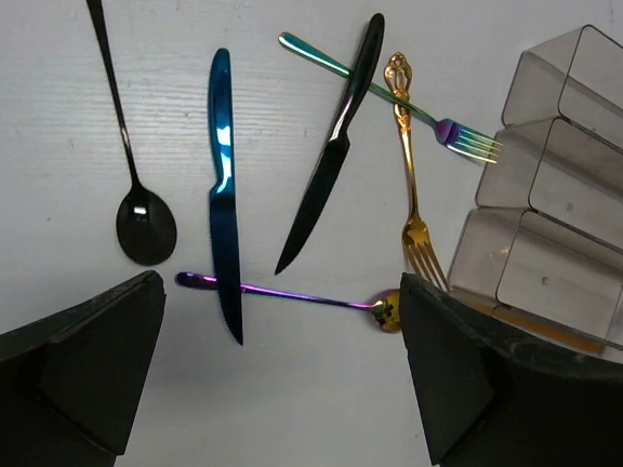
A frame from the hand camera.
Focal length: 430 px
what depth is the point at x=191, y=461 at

About 323 millimetres from the camera.

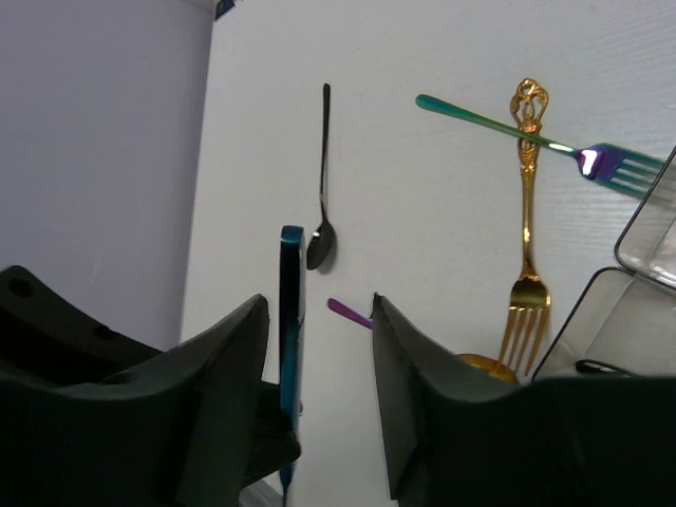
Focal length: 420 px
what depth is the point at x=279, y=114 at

About 536 millimetres from the camera.

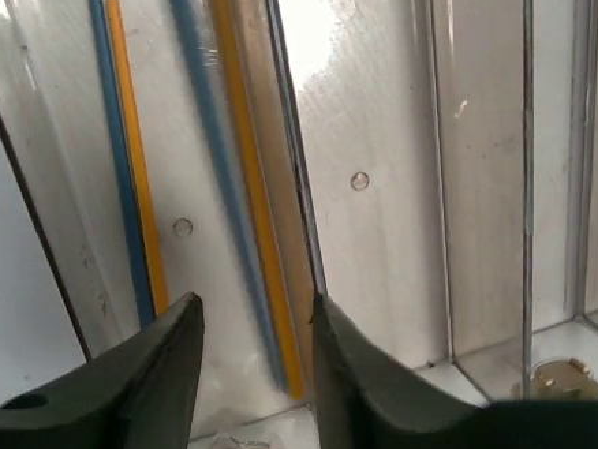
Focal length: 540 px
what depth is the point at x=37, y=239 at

About 207 millimetres from the camera.

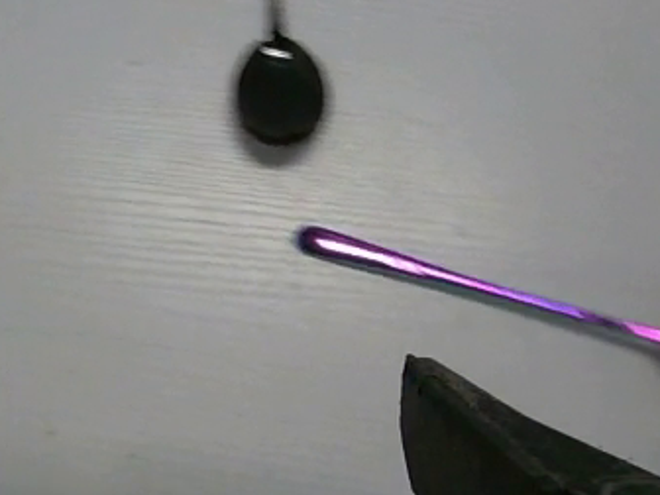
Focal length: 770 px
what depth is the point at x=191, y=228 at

About 313 millimetres from the camera.

